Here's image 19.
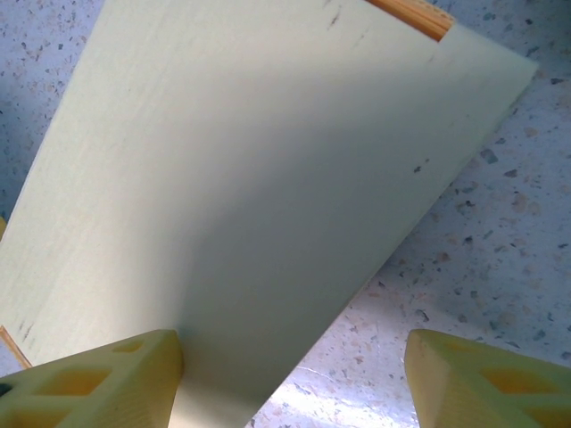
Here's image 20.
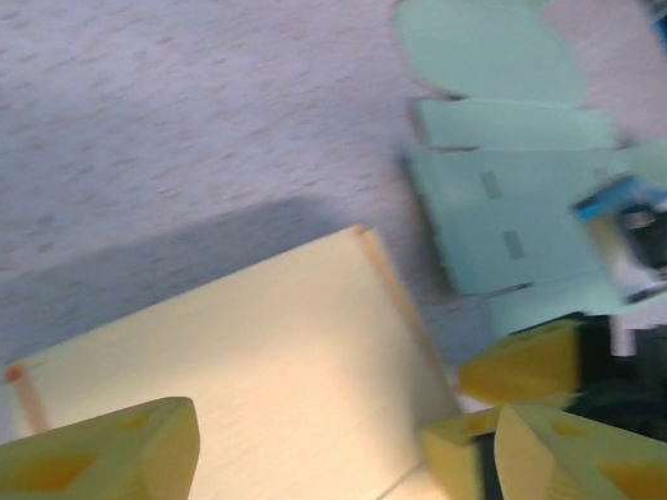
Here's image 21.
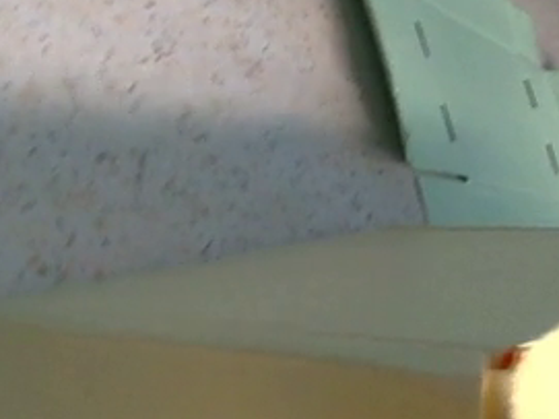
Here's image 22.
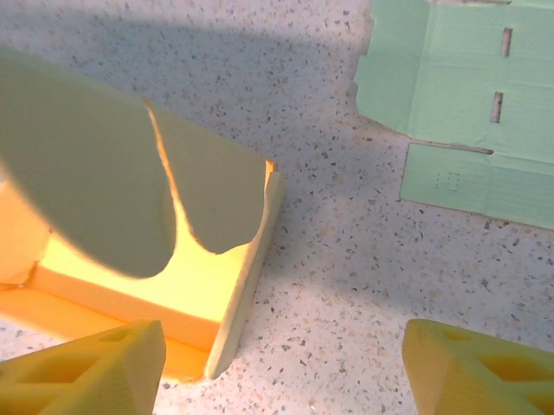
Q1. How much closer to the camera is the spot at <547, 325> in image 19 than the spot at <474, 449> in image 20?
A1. 6.5 cm

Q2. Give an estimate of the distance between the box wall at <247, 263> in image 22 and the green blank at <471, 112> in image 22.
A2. About 15.7 cm

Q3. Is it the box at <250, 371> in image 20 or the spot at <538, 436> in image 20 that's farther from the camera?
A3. The box at <250, 371> in image 20

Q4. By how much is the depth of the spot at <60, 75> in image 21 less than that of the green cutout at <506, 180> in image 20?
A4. 15.2 cm

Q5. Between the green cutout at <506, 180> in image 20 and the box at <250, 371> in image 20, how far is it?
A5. About 25.0 cm

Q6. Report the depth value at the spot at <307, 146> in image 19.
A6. About 8.1 cm

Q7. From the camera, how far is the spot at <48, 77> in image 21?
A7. About 20.2 cm

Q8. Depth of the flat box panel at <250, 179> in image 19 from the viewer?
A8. About 8.7 cm

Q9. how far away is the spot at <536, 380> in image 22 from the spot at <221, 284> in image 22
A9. About 15.8 cm

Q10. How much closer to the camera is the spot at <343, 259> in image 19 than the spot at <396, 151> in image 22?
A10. 11.9 cm

